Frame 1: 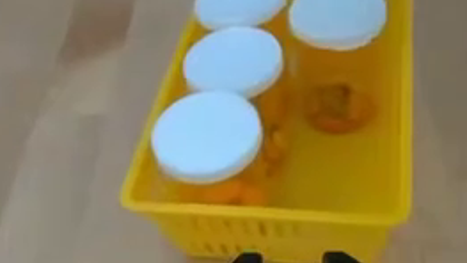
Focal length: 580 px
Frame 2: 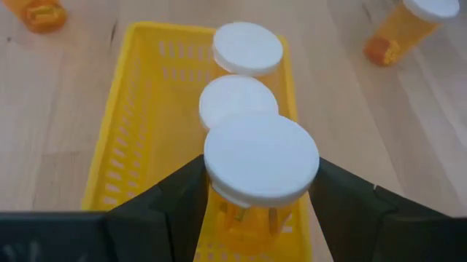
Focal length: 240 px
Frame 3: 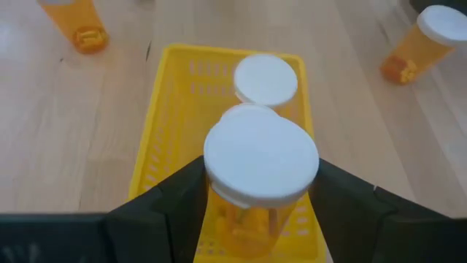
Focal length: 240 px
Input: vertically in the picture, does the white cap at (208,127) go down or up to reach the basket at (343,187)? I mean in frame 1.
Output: down
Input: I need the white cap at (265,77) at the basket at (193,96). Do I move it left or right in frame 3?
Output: left
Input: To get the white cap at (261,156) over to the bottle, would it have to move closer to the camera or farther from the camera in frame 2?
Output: farther
